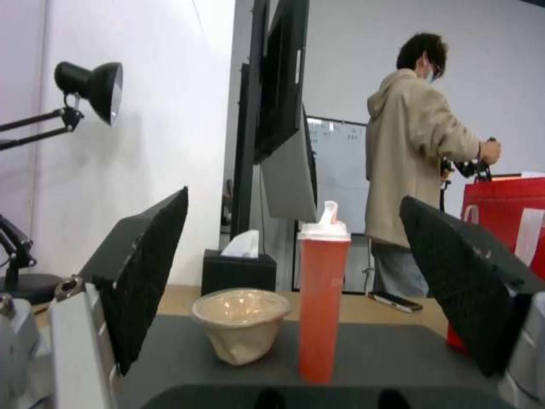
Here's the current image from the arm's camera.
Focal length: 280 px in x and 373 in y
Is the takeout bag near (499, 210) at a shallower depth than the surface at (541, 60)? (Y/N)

Y

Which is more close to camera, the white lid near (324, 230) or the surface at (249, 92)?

the white lid near (324, 230)

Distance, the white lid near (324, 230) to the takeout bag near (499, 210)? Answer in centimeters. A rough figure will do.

32 cm

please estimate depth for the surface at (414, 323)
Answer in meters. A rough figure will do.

0.72 m

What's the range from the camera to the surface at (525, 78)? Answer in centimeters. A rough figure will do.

336 cm

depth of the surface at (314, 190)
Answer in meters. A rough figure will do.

2.01 m

